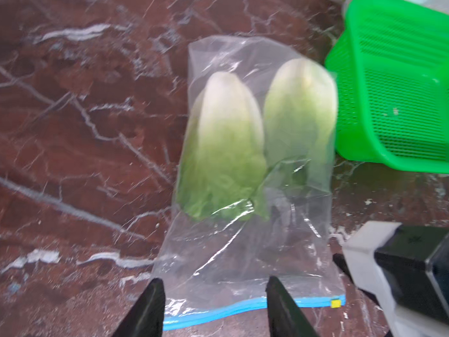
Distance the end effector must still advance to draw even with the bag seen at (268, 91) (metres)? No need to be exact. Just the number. 0.24
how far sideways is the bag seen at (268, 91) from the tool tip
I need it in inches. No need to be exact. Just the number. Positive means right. +3
